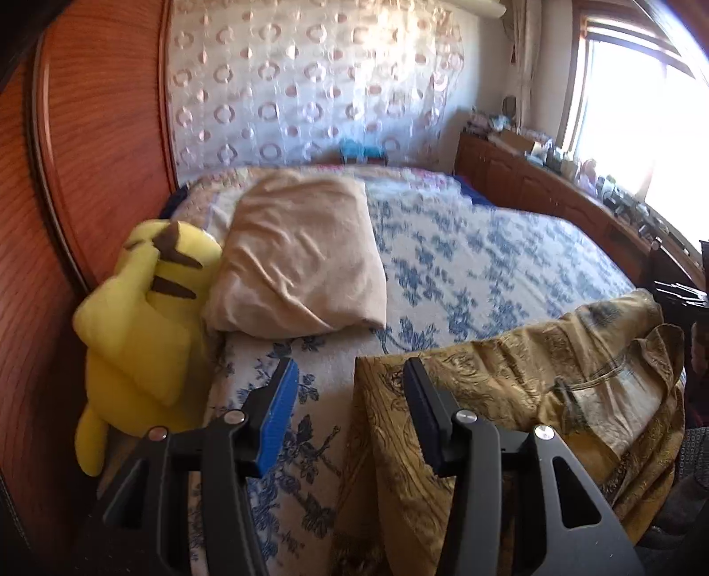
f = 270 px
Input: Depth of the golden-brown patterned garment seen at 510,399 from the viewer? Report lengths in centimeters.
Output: 13.4 cm
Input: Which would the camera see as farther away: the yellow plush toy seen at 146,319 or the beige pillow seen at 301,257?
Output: the yellow plush toy
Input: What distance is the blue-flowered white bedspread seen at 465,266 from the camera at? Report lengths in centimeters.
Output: 28.3 cm
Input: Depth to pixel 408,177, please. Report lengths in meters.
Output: 1.321 m
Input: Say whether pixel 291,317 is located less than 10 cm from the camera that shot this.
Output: no
